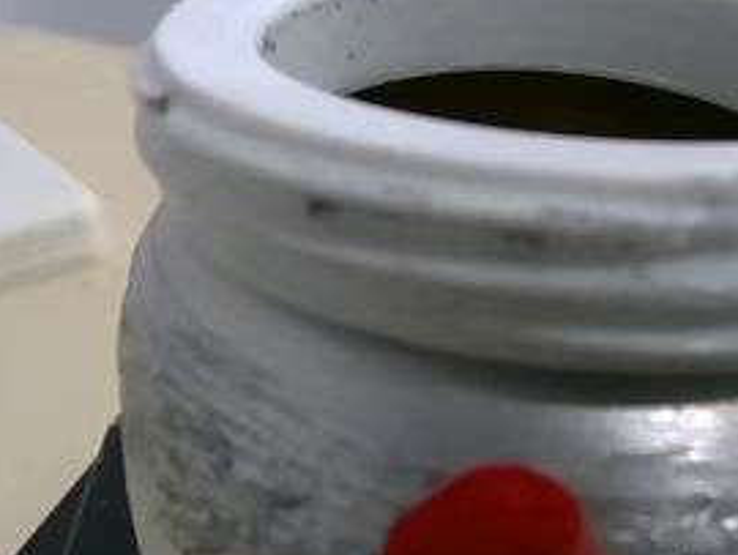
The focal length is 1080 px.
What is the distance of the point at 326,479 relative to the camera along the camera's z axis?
0.179 ft

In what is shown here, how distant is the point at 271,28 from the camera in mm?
62

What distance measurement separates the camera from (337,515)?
2.14 inches

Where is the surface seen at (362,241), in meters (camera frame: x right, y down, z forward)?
(0.000, -0.002, 0.053)

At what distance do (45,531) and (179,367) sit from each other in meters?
0.02

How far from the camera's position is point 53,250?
42.9 cm

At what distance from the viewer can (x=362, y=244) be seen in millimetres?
53

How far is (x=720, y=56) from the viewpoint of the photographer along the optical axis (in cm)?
6.8

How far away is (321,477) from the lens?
0.179 feet

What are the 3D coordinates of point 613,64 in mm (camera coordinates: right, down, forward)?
(16, -14, 70)

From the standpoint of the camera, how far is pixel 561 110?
0.07m

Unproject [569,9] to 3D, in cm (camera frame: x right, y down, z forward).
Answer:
(1.3, -1.7, 6.9)

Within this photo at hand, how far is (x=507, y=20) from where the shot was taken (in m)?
0.07

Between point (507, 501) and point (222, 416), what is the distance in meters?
0.01
